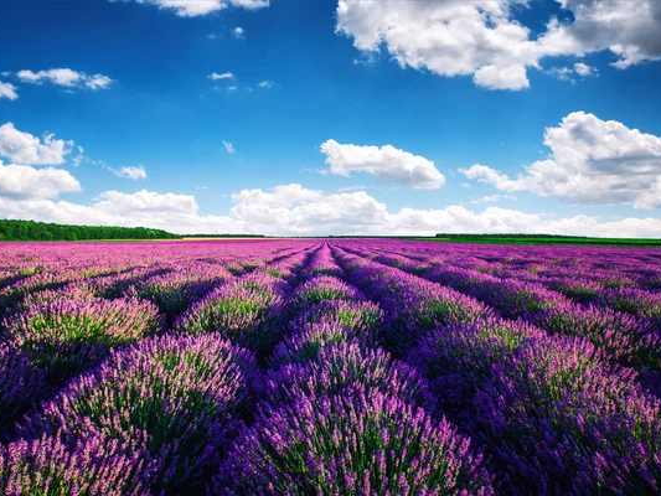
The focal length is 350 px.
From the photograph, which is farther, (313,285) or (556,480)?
(313,285)

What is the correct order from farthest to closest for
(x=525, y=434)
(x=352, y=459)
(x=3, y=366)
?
(x=3, y=366), (x=525, y=434), (x=352, y=459)

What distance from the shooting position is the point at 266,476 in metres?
1.35

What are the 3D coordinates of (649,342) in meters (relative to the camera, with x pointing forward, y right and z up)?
(3.31, 2.90, -0.87)

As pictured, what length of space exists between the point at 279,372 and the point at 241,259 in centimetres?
1025

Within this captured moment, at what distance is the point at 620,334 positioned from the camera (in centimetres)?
345

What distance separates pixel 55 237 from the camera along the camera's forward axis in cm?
5808

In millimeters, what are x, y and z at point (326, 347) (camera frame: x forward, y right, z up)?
(2735, -34, -792)

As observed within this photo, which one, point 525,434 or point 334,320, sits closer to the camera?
point 525,434

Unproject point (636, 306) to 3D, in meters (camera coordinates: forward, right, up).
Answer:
(4.84, 4.08, -0.79)

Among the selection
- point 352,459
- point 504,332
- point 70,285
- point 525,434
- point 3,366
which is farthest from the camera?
point 70,285

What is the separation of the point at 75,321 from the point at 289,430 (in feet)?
8.92

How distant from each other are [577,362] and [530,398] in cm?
63

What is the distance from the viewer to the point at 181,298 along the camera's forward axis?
17.7 ft

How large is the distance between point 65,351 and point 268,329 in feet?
6.40

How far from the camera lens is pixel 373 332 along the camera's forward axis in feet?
13.0

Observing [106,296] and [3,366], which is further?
[106,296]

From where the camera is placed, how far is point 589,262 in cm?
1418

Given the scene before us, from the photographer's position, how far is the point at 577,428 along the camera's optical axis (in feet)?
5.39

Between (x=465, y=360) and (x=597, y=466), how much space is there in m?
1.26

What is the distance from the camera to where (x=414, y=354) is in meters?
3.11

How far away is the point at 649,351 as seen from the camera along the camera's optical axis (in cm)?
329

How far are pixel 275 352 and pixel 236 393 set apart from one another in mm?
605
